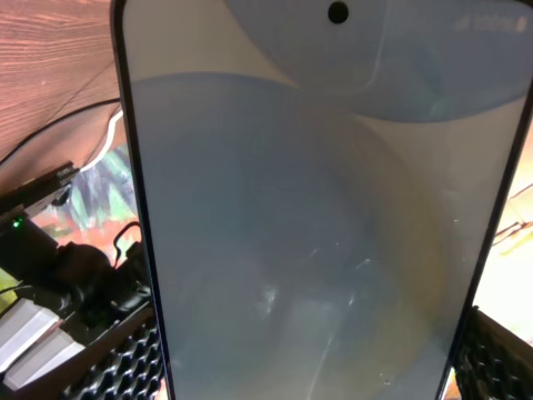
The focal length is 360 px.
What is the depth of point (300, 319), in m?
0.084
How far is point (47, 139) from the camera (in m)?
0.406
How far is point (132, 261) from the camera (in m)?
0.443
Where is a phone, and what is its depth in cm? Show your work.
Position in the image: (328, 115)
Endpoints: (138, 200), (504, 200)
Size in the image = 504 − 138 = 366 px
Actual size ≈ 7.3 cm
Depth = focal length × actual size ÷ size in the image = 360 × 7.3 ÷ 366 = 7.2 cm
